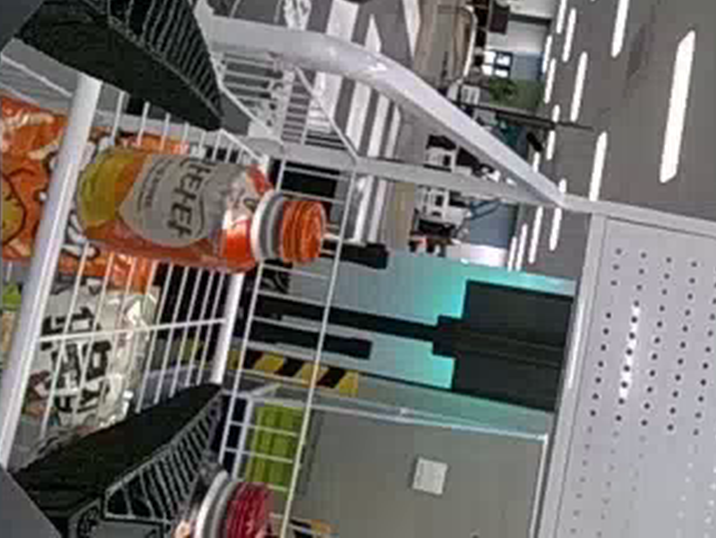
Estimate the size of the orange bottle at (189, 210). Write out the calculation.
Actual size ≈ 13.6 cm
Opposite edges: (78, 192), (324, 233)
Size in the image = √((324 - 78)² + (233 - 192)²) = 249 px
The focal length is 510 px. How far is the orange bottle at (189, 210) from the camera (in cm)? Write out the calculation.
Distance = focal length × actual size / size in the image = 510 × 13.6 / 249 = 27.9 cm
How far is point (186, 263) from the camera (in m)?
0.283
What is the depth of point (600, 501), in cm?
48.4
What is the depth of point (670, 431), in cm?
48.4
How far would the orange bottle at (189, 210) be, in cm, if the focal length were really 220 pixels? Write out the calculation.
Distance = focal length × actual size / size in the image = 220 × 13.6 / 249 = 12.0 cm
